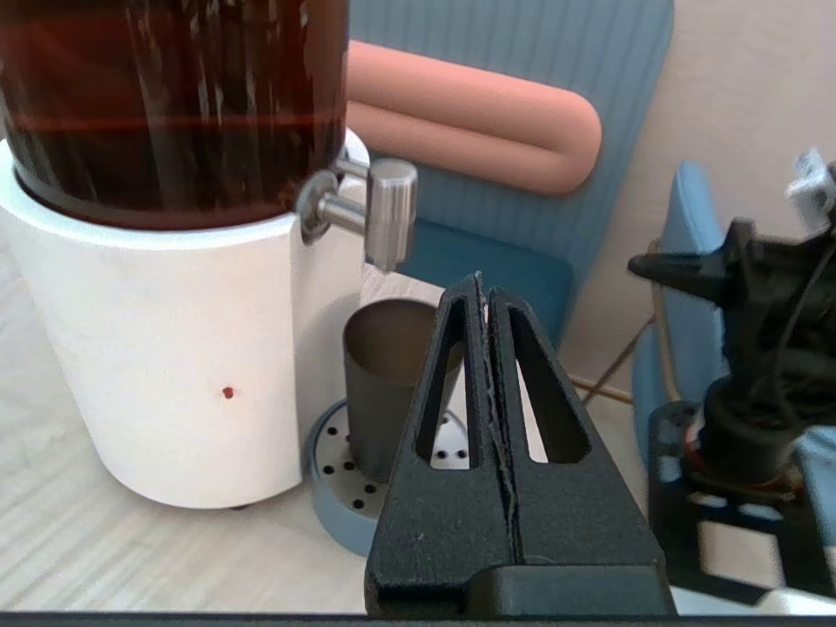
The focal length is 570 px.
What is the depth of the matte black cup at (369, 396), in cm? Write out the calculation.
Physical span ≈ 11.5 cm
Edge pixels: (353, 458), (397, 299)
Span in pixels = √((397 - 353)² + (458 - 299)²) = 165 px
Depth = focal length × physical span / span in pixels = 570 × 11.5 / 165 = 39.7 cm
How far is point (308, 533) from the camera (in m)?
0.42
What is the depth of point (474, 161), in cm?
122.5
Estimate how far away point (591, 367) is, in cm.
153.4
